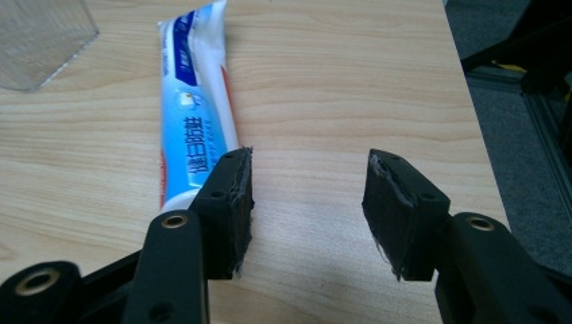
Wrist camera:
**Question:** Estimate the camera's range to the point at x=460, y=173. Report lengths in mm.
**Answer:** roughly 159 millimeters

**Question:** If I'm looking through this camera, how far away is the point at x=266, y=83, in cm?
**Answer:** roughly 20.3 centimeters

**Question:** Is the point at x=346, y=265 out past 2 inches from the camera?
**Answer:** yes

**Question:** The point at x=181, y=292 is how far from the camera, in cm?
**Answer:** roughly 5.0 centimeters

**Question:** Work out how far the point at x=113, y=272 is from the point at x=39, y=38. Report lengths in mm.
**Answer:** roughly 213 millimeters

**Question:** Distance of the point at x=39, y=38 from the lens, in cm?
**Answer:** roughly 19.6 centimeters

